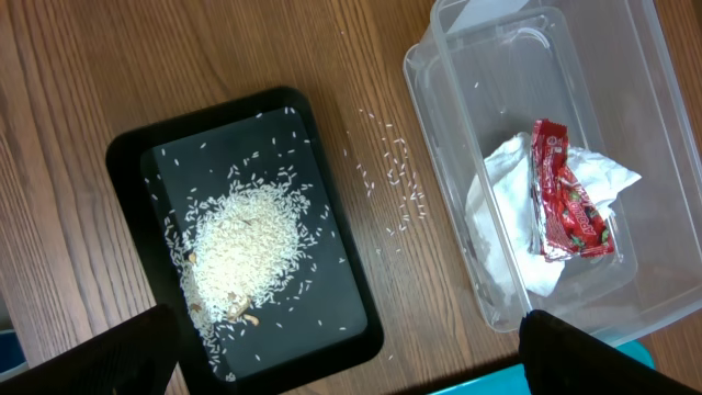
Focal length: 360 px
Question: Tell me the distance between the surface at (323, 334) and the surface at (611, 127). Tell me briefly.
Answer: Just about 37.2 cm.

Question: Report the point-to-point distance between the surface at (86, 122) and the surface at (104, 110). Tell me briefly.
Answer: Just about 2.1 cm.

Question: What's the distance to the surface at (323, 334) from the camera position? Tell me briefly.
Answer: 37.0 cm, roughly.

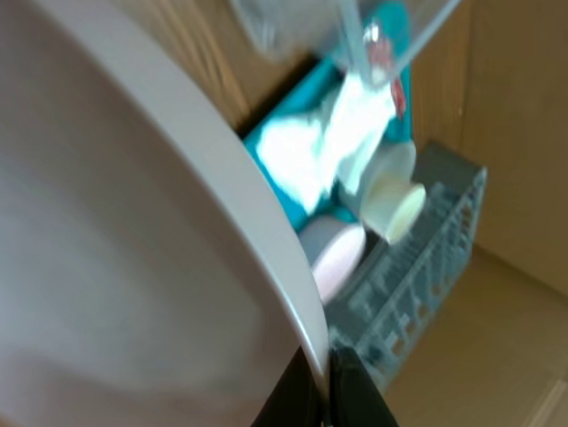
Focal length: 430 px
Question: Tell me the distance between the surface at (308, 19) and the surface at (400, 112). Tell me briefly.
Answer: Just about 19.2 cm.

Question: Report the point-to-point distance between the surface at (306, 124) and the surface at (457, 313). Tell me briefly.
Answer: Just about 103.6 cm.

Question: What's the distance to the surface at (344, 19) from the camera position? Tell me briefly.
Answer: 20.7 cm, roughly.

